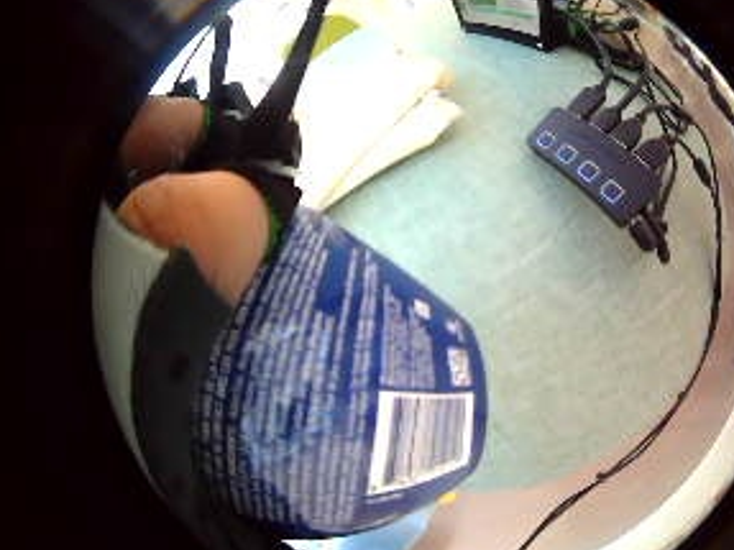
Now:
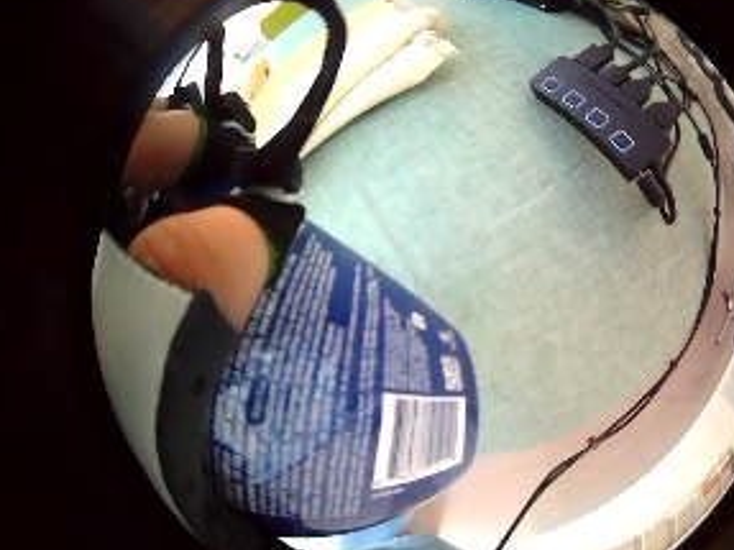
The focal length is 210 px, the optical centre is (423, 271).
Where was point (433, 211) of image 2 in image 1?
[442, 264]
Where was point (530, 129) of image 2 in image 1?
[529, 184]
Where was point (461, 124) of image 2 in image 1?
[467, 183]
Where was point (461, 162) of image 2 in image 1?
[467, 220]
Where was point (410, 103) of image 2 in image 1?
[421, 164]
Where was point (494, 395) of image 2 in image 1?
[496, 434]
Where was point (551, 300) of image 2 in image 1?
[550, 345]
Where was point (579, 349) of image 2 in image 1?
[579, 389]
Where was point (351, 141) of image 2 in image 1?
[371, 197]
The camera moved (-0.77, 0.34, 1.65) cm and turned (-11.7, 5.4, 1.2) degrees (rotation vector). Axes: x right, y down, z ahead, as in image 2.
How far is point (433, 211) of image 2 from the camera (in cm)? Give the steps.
In image 1: (442, 264)
Lens distortion: small
Without the rotation = (442, 264) rotated by (11.7, -5.4, -1.2) degrees = (422, 220)
Shift in x = 422 - 433 = -11 px
Pixels from centre = 422 - 423 = -1 px
Depth = (focal length · move right - pixels from centre · move ahead) / shift = (210 · (-0.77) - (-1) · 1.65) / (-11) = (-161.7 - (-1.65)) / (-11) = -160.05 / (-11) = 14.6 cm
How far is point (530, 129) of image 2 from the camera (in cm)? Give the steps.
In image 1: (529, 184)
Lens distortion: too large to triangulate
Estimated depth ≈ 10.5 cm
